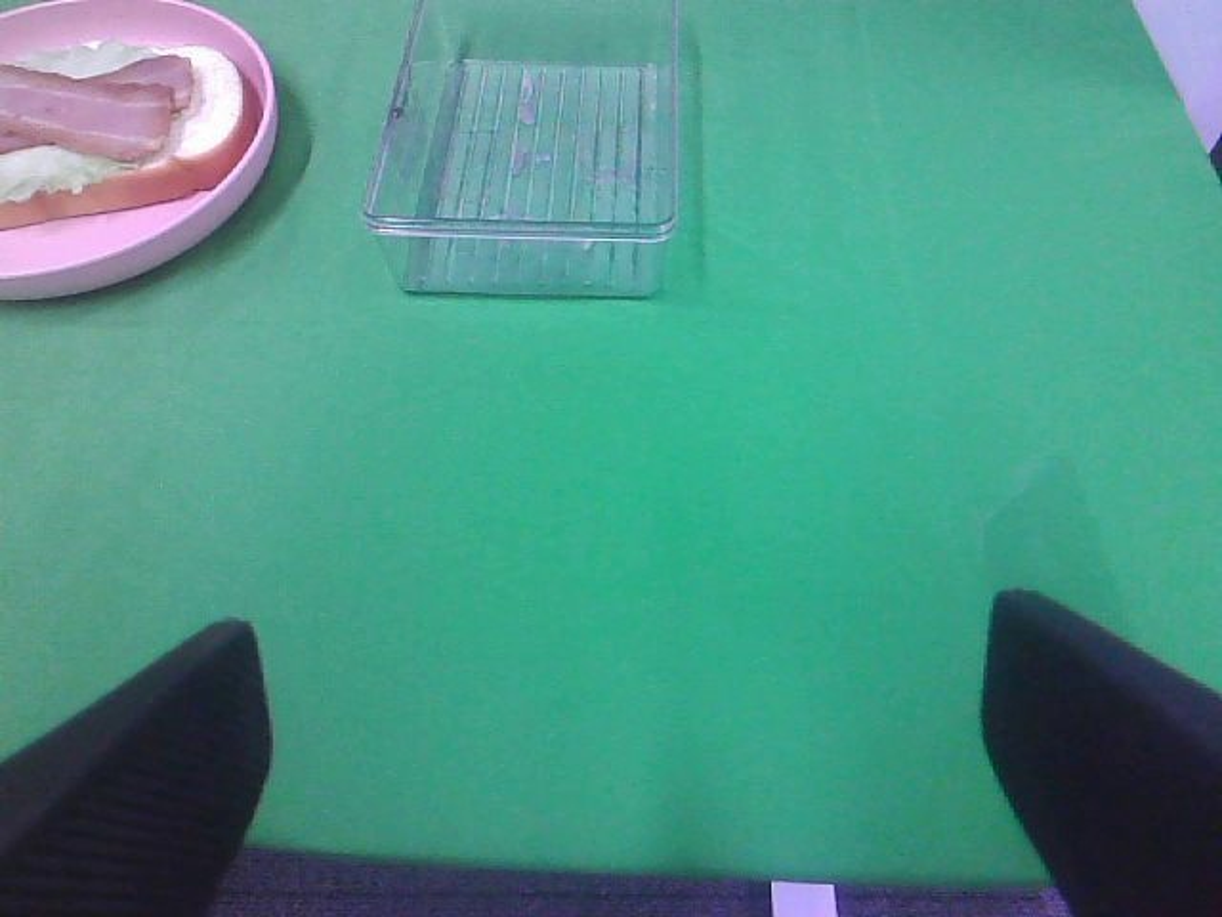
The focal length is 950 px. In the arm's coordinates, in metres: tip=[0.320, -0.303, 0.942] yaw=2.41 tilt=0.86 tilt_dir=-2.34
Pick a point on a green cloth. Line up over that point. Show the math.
Green cloth: pixel (611, 480)
Where the gripper would land: (568, 839)
Offset right in the image ≈ 0.016 m
Offset up in the image ≈ 0.131 m
Image right, in the arm's axes = (cos(yaw), sin(yaw)) = (cos(2.41), sin(2.41)) = (-0.744, 0.668)
Image up, in the arm's axes = (-sin(yaw), cos(yaw)) = (-0.668, -0.744)
Move = offset right · image right + offset up · image up = 0.016 · (-0.744, 0.668) + 0.131 · (-0.668, -0.744) = (-0.099, -0.087) m
New position = tip + move = (0.320, -0.303) + (-0.099, -0.087) = (0.221, -0.390) m
Length of the move = √((-0.099)² + (-0.087)²) = 0.132 m
Lined up before moving (within 0.02 m)? 0.132 ≥ 0.02, so no
